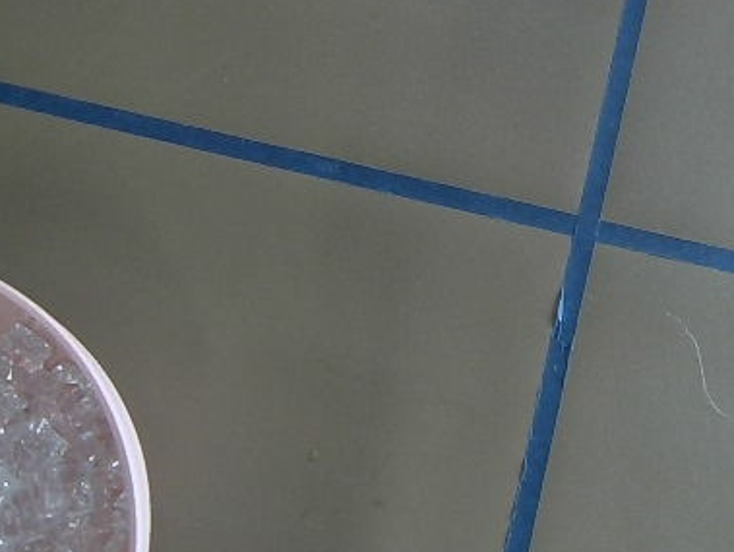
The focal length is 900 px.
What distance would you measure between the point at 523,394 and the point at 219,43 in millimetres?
212

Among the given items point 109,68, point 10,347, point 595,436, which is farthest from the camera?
point 109,68

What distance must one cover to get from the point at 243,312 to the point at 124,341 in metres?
0.05

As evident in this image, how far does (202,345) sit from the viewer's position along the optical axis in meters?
0.40

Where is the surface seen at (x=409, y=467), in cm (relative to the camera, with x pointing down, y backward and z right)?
(8.3, -39.3, 1.9)

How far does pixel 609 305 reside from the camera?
393 mm

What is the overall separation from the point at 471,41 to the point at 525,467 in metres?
0.19

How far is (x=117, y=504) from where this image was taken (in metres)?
0.36

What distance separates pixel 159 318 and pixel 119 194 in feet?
0.20

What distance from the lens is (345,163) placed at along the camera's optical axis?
407 mm

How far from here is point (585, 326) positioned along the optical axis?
0.39 m

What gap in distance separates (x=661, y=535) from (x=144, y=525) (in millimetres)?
214

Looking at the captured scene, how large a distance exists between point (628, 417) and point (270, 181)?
191mm

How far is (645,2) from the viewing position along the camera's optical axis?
405 mm

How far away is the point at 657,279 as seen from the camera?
1.288 ft

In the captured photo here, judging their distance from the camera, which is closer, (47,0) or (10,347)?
(10,347)

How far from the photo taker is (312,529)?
1.289ft

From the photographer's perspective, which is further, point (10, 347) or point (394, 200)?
point (394, 200)

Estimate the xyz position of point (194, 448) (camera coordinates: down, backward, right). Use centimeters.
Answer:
(7.5, -40.0, -7.4)

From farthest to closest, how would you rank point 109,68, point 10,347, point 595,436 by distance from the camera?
point 109,68
point 595,436
point 10,347

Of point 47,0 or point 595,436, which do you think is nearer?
point 595,436

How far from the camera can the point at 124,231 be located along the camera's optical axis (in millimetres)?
411

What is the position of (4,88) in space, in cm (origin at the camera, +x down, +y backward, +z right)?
(-8.7, -42.1, -16.6)
